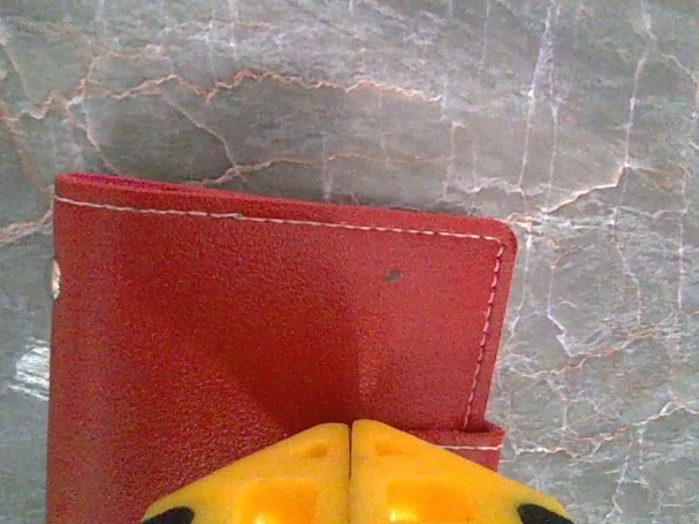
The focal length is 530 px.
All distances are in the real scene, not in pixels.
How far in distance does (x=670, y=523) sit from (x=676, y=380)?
4.0cm

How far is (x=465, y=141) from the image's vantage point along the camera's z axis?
99 millimetres

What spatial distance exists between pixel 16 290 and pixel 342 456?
64 millimetres

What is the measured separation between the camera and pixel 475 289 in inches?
3.77

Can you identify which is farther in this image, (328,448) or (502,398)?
(502,398)

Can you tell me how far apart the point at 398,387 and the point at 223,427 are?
0.032 metres

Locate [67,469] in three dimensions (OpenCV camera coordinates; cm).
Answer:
(-4.9, 3.6, 9.1)

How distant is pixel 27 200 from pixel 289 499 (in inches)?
2.57

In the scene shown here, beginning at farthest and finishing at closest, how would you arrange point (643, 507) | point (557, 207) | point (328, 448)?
point (643, 507) > point (557, 207) > point (328, 448)

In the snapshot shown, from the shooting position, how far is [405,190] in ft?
0.325

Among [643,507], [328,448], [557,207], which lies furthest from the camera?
[643,507]

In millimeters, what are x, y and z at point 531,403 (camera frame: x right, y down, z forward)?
(40, 31, 116)

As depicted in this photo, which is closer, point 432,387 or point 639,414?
point 432,387

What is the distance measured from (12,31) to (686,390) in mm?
154

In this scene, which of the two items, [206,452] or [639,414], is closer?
[206,452]

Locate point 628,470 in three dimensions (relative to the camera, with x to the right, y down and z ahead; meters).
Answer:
(0.067, 0.050, 0.126)

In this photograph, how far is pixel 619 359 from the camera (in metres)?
0.117

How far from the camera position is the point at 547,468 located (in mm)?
122

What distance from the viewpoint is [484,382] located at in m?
0.102

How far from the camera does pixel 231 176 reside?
0.093 m

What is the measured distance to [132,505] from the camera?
0.094 m

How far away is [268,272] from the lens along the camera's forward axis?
86 mm

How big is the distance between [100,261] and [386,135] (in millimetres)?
53
